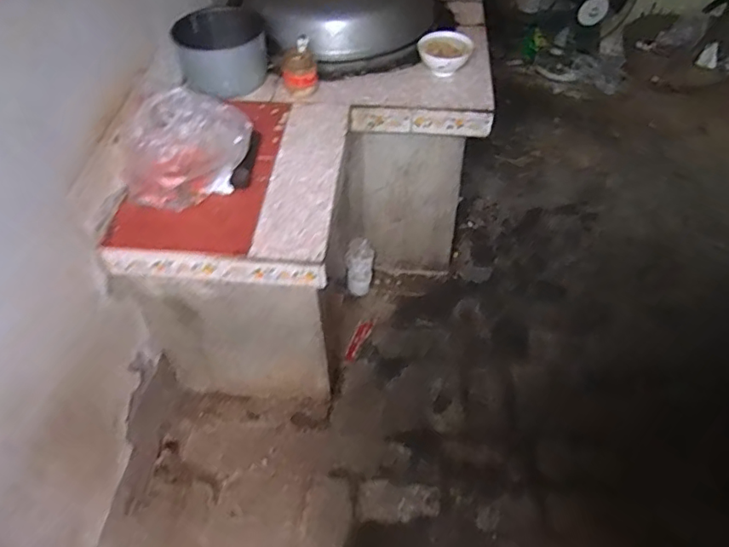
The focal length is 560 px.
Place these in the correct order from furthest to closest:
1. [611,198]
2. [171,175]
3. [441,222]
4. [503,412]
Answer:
[611,198] > [441,222] > [503,412] > [171,175]

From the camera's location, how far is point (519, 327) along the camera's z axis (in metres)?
1.55

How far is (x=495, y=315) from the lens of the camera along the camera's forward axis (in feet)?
5.15

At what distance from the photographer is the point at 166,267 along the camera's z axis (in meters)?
1.02

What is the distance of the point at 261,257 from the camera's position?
0.99 meters

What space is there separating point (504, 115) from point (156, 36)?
1330 mm

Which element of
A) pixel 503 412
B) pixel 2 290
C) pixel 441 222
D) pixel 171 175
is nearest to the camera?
pixel 2 290

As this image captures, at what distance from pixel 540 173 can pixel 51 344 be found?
1.61 m

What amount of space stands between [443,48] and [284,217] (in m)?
0.60

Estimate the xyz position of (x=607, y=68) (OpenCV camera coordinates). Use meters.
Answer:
(0.926, -0.780, 2.147)

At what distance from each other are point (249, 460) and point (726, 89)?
6.541 feet

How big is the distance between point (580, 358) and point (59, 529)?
1.23 meters

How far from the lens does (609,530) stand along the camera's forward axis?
118.0cm

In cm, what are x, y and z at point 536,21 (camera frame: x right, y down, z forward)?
(67.0, -98.4, 219.7)

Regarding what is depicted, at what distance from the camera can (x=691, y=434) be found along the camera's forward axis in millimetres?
1311

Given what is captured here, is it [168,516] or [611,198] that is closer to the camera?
[168,516]

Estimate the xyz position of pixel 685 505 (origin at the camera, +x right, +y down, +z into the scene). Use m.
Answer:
(0.700, 0.507, 1.235)

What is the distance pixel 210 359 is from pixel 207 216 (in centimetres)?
42.5

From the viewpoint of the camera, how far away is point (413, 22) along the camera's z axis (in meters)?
1.38

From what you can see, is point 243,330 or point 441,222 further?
point 441,222

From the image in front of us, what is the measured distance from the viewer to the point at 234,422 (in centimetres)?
138.5

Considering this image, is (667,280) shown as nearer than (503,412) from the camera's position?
No

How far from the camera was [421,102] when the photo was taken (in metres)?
1.27
